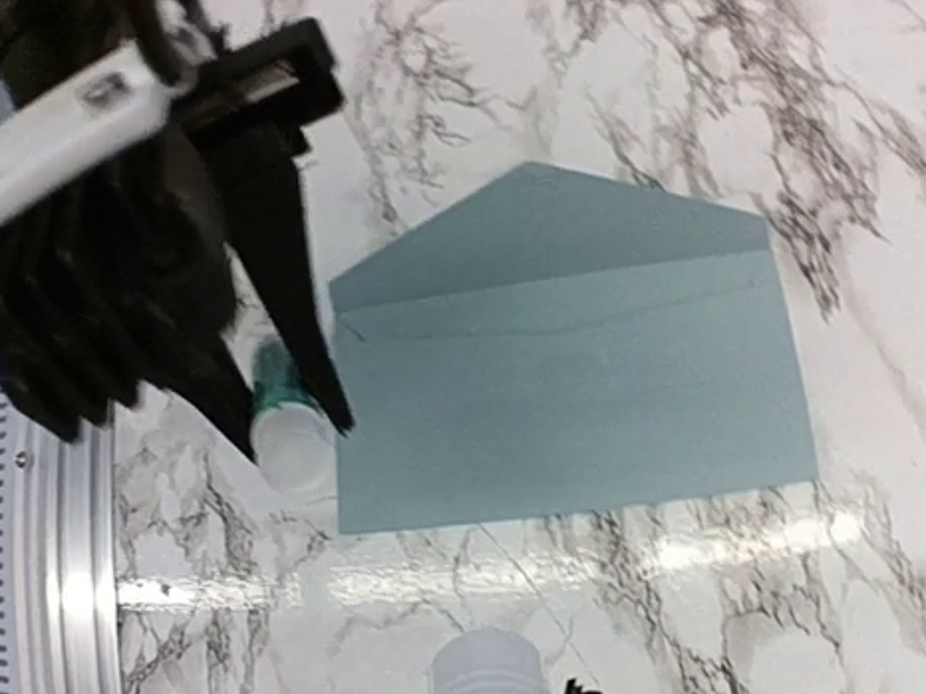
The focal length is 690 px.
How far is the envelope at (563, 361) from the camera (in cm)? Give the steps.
Actual size ≈ 15.3 cm
Opposite edges: (542, 166), (580, 510)
Size in pixels = √((580 - 542)² + (510 - 166)²) = 346 px
Depth = focal length · actual size / size in pixels = 690 · 15.3 / 346 = 30.5 cm
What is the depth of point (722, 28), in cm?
34.0
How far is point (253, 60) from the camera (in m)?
0.136
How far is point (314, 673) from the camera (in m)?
0.302
